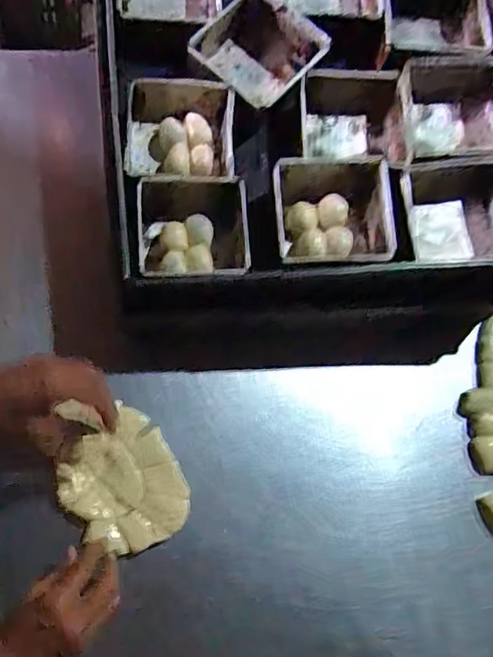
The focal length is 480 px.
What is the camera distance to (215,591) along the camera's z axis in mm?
470

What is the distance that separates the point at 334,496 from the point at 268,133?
1.392 ft

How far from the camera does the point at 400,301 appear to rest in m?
0.57

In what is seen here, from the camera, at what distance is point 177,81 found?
0.60 meters

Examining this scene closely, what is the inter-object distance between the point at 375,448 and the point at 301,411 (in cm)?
9.3

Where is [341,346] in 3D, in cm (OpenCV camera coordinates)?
(9.8, 3.7, 58.9)

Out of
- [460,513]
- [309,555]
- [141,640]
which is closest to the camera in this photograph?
[141,640]

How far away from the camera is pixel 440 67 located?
0.68 m

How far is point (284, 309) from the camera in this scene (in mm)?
548

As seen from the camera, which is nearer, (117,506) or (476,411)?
(117,506)

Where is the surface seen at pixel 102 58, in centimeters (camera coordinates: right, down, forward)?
(-19.4, -31.6, 67.6)

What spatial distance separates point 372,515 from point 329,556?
0.226 feet

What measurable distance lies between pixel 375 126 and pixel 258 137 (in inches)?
5.70

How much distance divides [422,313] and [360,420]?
130 mm

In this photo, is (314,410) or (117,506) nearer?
(117,506)

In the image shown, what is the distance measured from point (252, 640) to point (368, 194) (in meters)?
0.50

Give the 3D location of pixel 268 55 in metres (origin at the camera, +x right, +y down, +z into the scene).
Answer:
(0.008, -0.299, 0.692)

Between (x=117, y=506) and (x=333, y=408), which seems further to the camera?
(x=333, y=408)

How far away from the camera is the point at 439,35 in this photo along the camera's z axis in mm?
734

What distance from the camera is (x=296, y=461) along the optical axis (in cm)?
55.0

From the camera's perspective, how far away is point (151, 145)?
1.982 ft

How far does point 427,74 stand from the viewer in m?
0.67

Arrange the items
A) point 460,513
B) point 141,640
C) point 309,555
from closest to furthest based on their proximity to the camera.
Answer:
1. point 141,640
2. point 309,555
3. point 460,513
